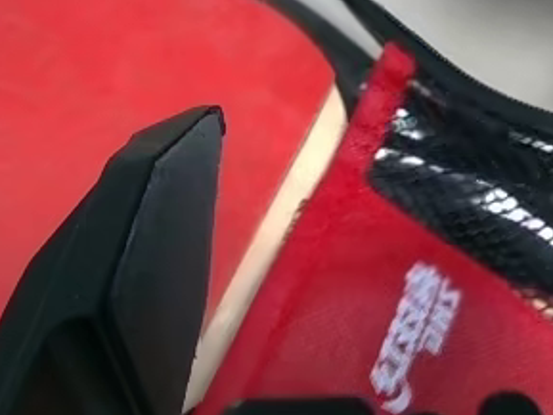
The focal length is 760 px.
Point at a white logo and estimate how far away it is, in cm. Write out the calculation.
Position in the image: (429, 303)
Edges: (387, 412), (439, 272)
Apparent span = √((439 − 387)² + (412 − 272)²) = 149 px
Real span ≈ 3.9 cm
Depth = focal length × real span / apparent span = 760 × 3.9 / 149 = 19.9 cm
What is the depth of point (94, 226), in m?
0.086
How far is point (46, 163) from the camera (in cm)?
21.5
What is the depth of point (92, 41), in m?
0.242
